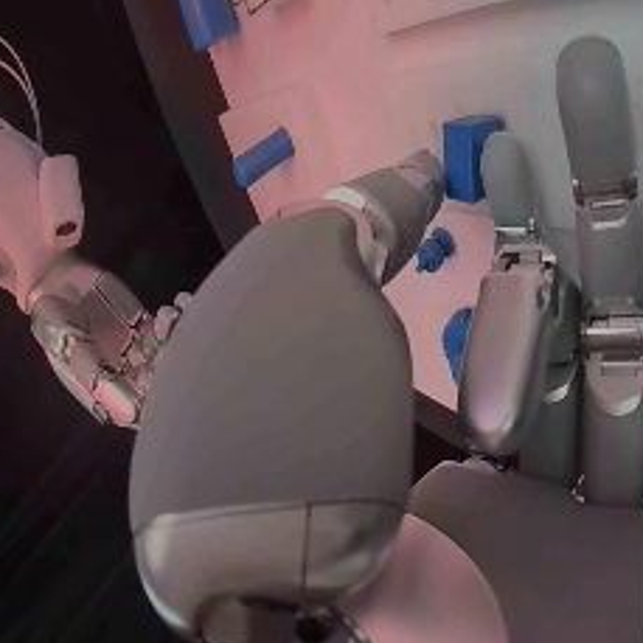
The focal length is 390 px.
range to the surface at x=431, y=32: 0.12 m
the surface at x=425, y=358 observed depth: 0.28 m
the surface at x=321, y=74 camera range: 0.19 m
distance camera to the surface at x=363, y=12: 0.14 m
